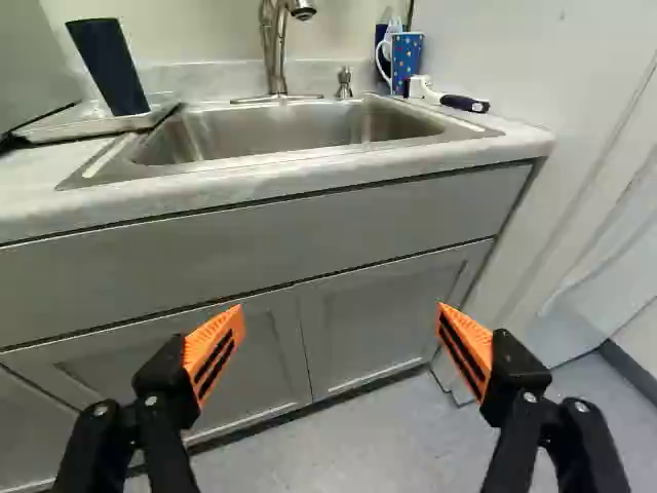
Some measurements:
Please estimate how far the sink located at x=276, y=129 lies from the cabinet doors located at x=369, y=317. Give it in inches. About 22.2in apart.
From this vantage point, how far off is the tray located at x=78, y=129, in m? It's about 0.422m away.
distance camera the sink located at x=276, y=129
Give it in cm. Somewhere near 68.6cm.
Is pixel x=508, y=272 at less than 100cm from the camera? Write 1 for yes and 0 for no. 1
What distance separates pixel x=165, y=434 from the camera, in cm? 9.2cm or so.
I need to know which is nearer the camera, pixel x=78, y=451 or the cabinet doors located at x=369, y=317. pixel x=78, y=451
